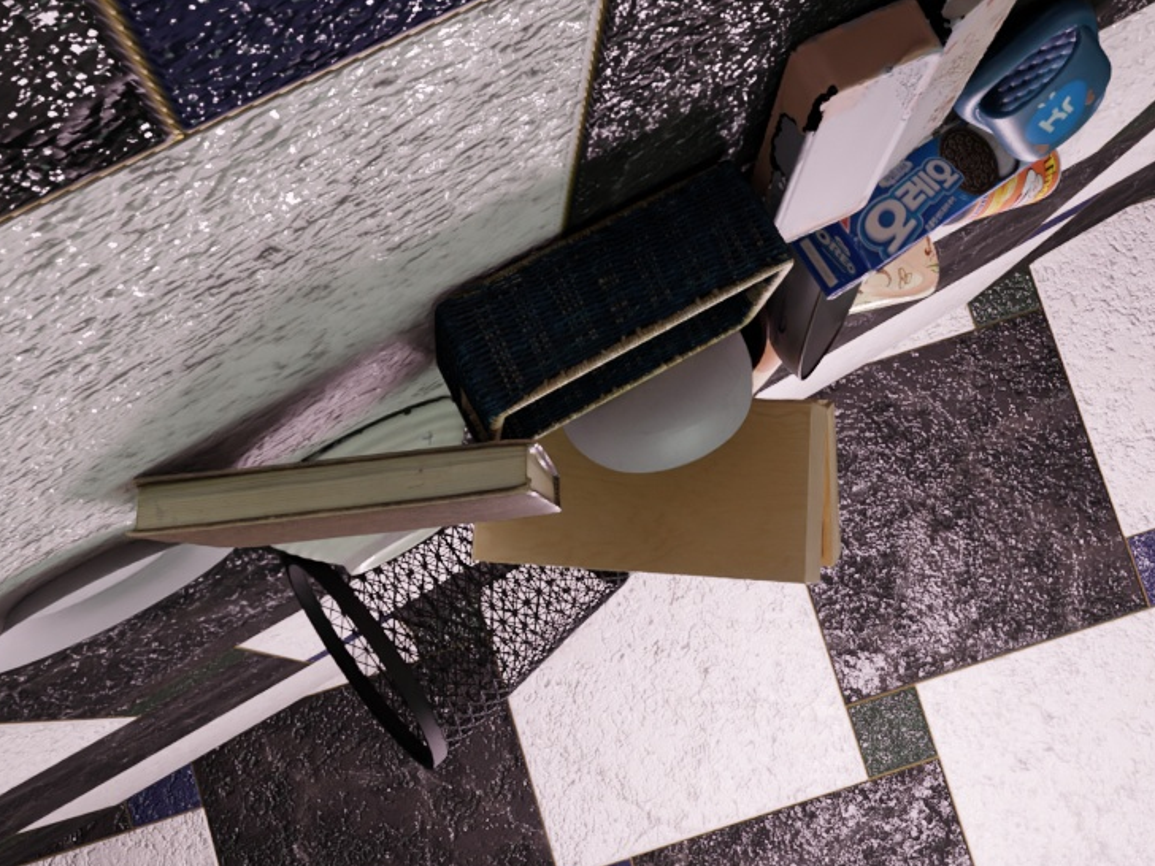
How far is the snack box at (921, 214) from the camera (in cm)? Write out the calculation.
Opposite edges: (808, 273), (1054, 154)
Physical size ≈ 19.3 cm
Size in pixels = √((1054 − 808)² + (273 − 154)²) = 273 px
Focal length ≈ 1460 px
Depth = focal length × physical size ÷ size in pixels = 1460 × 19.3 ÷ 273 = 103.2 cm
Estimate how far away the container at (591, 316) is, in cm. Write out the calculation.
Opposite edges: (446, 387), (774, 228)
Physical size ≈ 20.7 cm
Size in pixels = √((774 − 446)² + (387 − 228)²) = 365 px
Depth = focal length × physical size ÷ size in pixels = 1460 × 20.7 ÷ 365 = 82.8 cm
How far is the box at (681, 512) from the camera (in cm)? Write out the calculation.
Opposite edges: (473, 532), (841, 535)
Physical size ≈ 26.8 cm
Size in pixels = √((841 − 473)² + (535 − 532)²) = 368 px
Depth = focal length × physical size ÷ size in pixels = 1460 × 26.8 ÷ 368 = 106.3 cm
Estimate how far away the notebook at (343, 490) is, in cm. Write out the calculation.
Opposite edges: (132, 522), (559, 479)
Physical size ≈ 24.6 cm
Size in pixels = √((559 − 132)² + (522 − 479)²) = 429 px
Depth = focal length × physical size ÷ size in pixels = 1460 × 24.6 ÷ 429 = 83.7 cm
